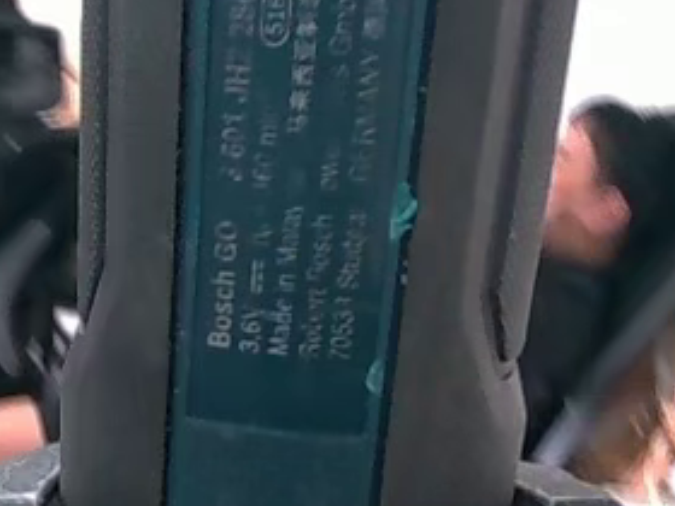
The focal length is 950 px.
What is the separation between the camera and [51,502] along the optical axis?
0.076 metres

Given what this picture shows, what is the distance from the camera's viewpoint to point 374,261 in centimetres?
6.3

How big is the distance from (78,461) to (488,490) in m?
0.031

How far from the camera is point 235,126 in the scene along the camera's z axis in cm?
6.2

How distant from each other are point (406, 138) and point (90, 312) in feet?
0.085

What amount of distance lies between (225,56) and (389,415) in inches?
1.03

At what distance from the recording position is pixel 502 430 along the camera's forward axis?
72 mm

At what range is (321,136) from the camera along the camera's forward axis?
62 mm

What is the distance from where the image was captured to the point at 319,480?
0.214 feet

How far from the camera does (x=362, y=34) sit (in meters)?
0.062

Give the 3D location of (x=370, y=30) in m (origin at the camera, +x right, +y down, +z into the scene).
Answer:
(0.002, -0.014, 0.062)

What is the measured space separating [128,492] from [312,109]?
3.0cm

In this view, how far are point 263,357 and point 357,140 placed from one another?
0.015 metres

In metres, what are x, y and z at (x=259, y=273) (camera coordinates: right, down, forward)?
(-0.005, 0.001, 0.063)

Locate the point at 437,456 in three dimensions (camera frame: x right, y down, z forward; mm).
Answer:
(7, 14, 68)

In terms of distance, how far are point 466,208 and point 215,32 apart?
20 mm

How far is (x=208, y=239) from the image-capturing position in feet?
0.208

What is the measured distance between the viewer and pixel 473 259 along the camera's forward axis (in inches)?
2.60
